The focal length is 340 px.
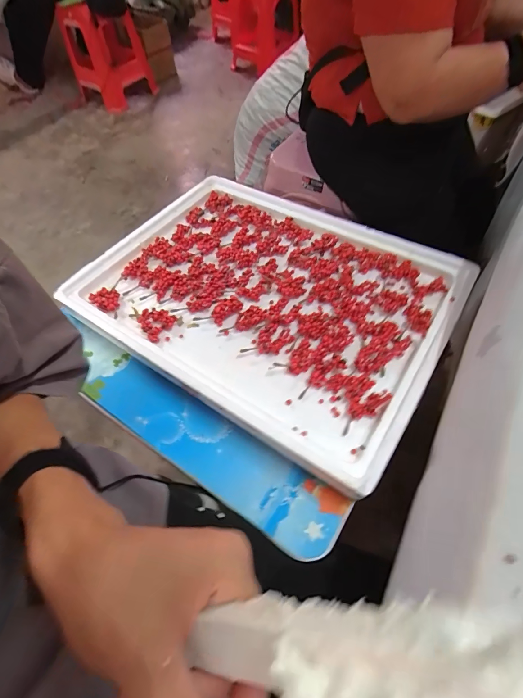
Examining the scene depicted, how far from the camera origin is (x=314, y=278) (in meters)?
0.63

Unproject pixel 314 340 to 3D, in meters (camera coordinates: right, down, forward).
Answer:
(0.086, -0.013, 0.552)

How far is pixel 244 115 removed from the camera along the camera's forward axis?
148.0cm

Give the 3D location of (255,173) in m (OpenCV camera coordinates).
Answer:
(-0.028, -0.882, 1.727)

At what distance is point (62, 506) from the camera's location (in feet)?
0.64

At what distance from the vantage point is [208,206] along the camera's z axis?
30.44 inches

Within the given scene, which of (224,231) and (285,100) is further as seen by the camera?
(285,100)

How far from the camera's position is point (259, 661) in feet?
0.42

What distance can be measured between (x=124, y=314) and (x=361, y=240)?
46.8 cm

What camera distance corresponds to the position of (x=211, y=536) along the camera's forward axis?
177 mm

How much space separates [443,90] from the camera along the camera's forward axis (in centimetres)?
68.2

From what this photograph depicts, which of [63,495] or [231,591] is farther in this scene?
[63,495]

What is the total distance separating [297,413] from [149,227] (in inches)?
19.94

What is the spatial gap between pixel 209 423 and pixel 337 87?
69.5cm

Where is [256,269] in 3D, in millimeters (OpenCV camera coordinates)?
(-10, -149, 642)

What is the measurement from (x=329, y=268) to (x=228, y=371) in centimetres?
27.2

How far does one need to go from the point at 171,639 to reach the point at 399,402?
1.291ft

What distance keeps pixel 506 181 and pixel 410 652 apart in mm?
1056

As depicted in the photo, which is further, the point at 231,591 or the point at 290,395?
the point at 290,395

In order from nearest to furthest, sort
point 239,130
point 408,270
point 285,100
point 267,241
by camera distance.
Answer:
point 408,270
point 267,241
point 285,100
point 239,130

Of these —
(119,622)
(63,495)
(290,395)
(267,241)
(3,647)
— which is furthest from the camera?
(267,241)

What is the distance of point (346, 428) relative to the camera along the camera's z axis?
1.531 ft

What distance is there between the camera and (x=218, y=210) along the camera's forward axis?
76.6cm
